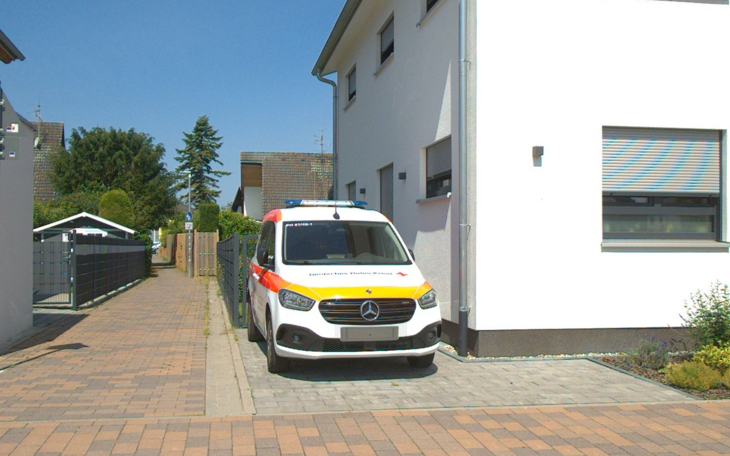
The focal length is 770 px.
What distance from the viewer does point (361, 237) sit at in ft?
33.2

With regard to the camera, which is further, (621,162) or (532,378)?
(621,162)

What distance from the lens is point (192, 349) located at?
1030 cm

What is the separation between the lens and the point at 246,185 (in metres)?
64.1

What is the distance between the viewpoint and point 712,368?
748 cm

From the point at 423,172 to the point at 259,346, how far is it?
370 cm

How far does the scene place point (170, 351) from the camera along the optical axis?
9.94 meters

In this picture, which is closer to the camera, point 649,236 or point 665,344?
point 665,344

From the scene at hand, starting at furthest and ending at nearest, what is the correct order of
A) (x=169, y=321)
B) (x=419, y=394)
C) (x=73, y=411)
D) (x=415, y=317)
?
1. (x=169, y=321)
2. (x=415, y=317)
3. (x=419, y=394)
4. (x=73, y=411)

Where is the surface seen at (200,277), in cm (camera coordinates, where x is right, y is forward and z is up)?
(-676, 3179, -195)

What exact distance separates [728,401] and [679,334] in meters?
2.75

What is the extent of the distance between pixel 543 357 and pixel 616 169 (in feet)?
8.06

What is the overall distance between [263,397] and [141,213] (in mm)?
31569

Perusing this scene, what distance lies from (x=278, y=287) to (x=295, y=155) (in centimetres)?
5350

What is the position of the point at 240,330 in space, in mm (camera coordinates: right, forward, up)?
(-1937, 11972, -1516)

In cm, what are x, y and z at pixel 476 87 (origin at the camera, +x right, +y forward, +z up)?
(135, 939, 162)

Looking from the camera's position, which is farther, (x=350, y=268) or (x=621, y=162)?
(x=621, y=162)

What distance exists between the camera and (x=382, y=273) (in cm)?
804

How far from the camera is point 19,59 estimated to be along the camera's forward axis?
21977 mm

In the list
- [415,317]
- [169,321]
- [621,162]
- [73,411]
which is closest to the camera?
[73,411]

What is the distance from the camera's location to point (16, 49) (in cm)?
2062

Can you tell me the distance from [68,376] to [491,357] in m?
4.71

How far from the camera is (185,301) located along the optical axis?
63.3 ft
